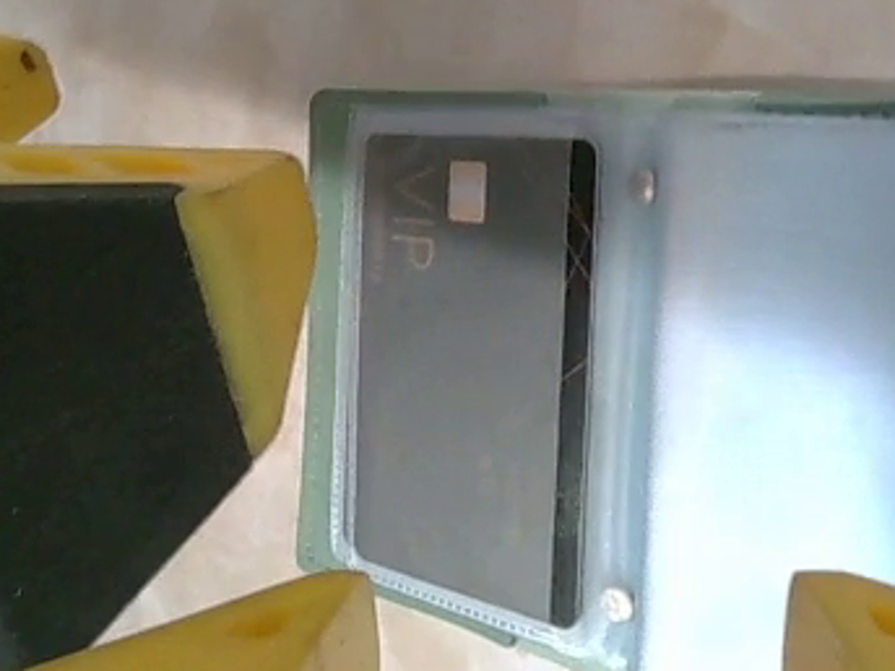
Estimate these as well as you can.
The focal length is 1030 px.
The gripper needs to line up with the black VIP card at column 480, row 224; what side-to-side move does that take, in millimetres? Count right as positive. -19
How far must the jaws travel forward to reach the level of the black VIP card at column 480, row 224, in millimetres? 112
